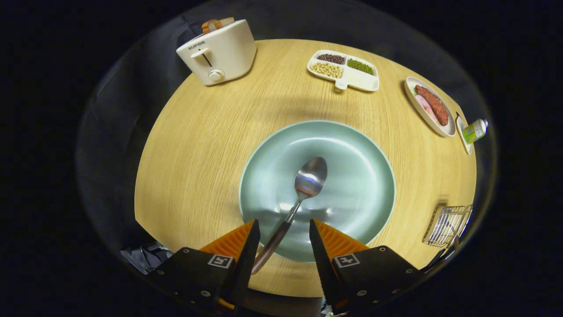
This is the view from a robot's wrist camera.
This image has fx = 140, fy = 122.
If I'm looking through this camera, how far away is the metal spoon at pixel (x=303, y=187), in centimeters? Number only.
18.9
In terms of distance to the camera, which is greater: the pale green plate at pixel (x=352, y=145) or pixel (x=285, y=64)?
pixel (x=285, y=64)
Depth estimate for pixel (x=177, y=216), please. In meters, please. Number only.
0.217
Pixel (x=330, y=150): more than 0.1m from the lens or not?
yes
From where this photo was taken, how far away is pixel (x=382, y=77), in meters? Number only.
0.242
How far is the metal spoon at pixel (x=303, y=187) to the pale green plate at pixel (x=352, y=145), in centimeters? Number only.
10.0
